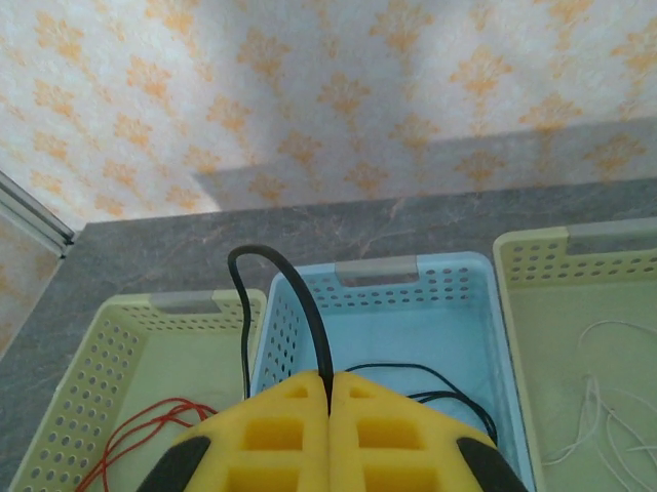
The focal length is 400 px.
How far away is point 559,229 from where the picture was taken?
0.36 meters

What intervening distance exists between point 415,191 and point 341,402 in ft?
1.59

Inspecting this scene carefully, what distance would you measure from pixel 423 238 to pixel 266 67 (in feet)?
0.87

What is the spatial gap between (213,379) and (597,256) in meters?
0.41

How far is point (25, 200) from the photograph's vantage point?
0.65m

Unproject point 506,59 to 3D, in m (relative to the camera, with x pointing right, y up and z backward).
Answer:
(0.168, 0.177, -0.384)

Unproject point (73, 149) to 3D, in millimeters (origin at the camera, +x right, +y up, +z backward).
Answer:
(-366, 132, -561)

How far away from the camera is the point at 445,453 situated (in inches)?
2.34

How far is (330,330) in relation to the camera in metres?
0.45

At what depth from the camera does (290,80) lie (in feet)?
1.42

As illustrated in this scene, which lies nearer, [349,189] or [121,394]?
[121,394]

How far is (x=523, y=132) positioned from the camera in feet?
1.46

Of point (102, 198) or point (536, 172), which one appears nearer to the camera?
point (536, 172)

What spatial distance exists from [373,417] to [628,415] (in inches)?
14.34

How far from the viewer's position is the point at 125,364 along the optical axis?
0.47 metres

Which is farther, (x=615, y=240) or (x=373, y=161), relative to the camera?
(x=373, y=161)

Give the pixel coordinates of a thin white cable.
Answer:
(601, 406)

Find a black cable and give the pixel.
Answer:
(313, 323)

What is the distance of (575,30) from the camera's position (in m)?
0.35
